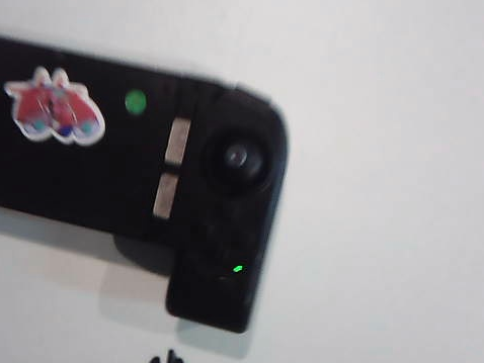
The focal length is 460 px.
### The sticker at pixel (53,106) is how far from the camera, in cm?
20.9

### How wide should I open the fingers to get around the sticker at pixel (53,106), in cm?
3.6

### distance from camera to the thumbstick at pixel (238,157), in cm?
18.8

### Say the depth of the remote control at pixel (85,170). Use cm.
20.9

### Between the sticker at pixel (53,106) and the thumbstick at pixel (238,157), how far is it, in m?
0.089

